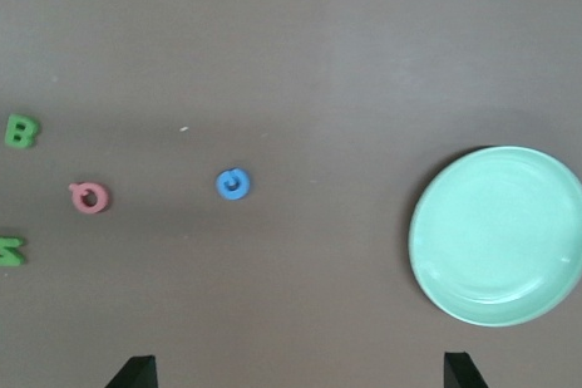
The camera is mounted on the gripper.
end effector to the mint green plate located at (501, 239) axial (m): 0.368
the mint green plate located at (501, 239) lateral offset (m): right: 0.200
